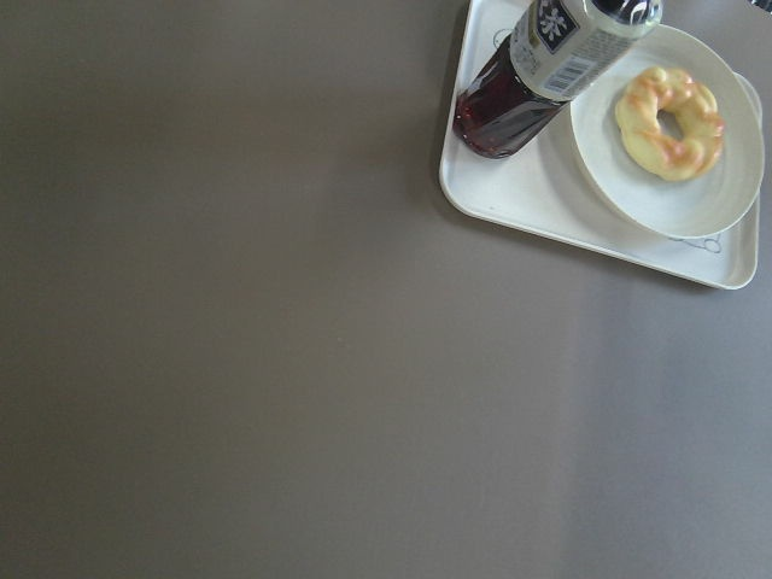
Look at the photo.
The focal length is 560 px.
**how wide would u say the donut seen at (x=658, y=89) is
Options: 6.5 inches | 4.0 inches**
4.0 inches

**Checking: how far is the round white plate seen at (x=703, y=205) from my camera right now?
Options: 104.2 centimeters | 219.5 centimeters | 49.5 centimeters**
49.5 centimeters

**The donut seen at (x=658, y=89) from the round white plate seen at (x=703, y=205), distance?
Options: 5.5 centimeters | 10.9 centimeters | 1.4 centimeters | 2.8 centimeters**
10.9 centimeters

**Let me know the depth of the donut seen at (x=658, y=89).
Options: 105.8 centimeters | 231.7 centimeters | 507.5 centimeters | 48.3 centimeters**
48.3 centimeters

